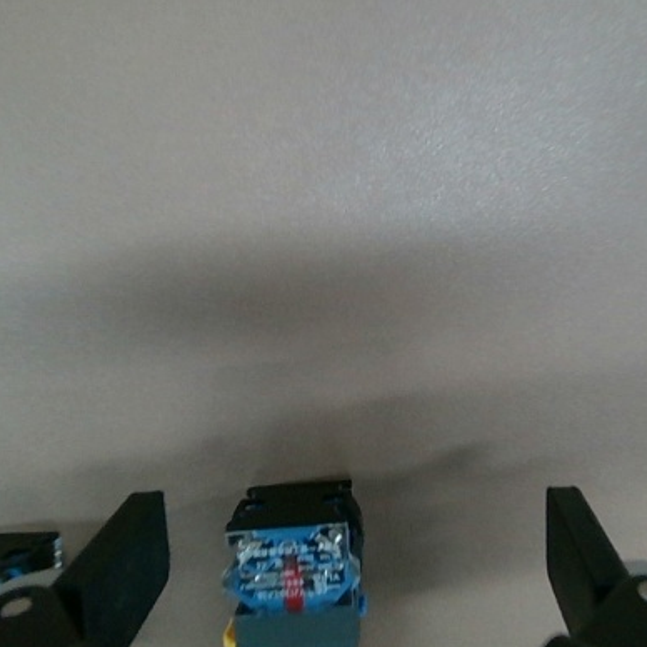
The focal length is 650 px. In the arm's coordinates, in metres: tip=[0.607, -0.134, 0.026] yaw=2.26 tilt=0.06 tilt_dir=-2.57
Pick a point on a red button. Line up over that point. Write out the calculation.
Red button: at (294, 584)
Going straight down, the gripper lands at: (362, 453)
Gap right in the picture ≈ -0.017 m
Gap up in the picture ≈ -0.026 m
Picture right, in the arm's axes = (cos(yaw), sin(yaw)) = (cos(2.26), sin(2.26)) = (-0.636, 0.772)
Picture up, in the arm's axes = (-sin(yaw), cos(yaw)) = (-0.772, -0.636)
Move = gap right * picture right + gap up * picture up = -0.017 * (-0.636, 0.772) + (-0.026) * (-0.772, -0.636) = (0.031, 0.003) m
Target = tip + move = (0.607, -0.134) + (0.031, 0.003) = (0.638, -0.131) m
Distance to move = sqrt(0.031^2 + 0.003^2) = 0.031 m
Lined up to begin with (within 0.02 m)? 0.031 >= 0.02, so no
